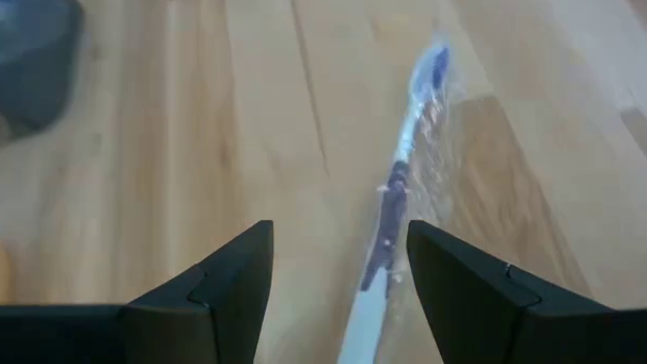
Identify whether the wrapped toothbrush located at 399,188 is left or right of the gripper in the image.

The wrapped toothbrush located at 399,188 lies to the gripper's right.

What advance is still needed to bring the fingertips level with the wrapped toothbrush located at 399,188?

Looking down the gripper's axis, the fingertips are behind the wrapped toothbrush located at 399,188 by 2.1 inches.

